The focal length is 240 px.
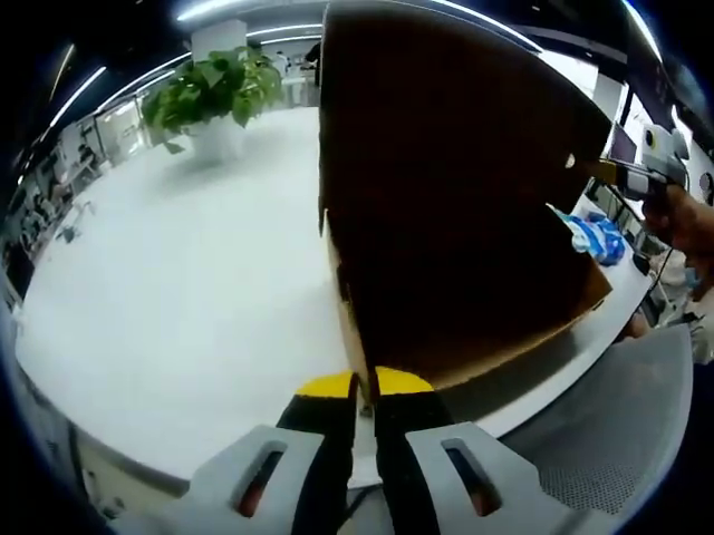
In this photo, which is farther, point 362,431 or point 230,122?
point 230,122

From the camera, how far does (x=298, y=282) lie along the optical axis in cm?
25.7

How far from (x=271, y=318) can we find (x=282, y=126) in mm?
698

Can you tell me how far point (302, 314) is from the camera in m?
0.231

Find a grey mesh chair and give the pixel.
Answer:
(625, 435)

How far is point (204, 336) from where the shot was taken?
0.201 meters

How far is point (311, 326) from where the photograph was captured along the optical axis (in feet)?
0.734

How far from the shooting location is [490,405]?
0.173 meters

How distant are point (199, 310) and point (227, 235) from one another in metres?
0.127

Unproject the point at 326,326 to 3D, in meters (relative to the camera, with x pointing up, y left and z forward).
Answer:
(-0.059, 0.039, 0.225)

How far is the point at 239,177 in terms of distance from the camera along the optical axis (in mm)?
417

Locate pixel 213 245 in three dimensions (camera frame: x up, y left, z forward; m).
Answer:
(0.028, 0.219, 0.288)

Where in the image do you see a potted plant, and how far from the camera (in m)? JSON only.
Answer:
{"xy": [212, 95], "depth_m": 0.303}

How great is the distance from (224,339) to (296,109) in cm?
100.9

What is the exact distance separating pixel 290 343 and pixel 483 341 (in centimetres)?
19.1

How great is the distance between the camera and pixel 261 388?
0.176m

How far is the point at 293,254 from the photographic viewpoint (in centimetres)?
28.5

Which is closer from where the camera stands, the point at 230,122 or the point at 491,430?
the point at 491,430

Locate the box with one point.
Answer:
(446,191)

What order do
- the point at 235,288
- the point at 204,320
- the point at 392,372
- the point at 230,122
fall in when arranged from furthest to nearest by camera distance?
the point at 230,122 → the point at 235,288 → the point at 204,320 → the point at 392,372
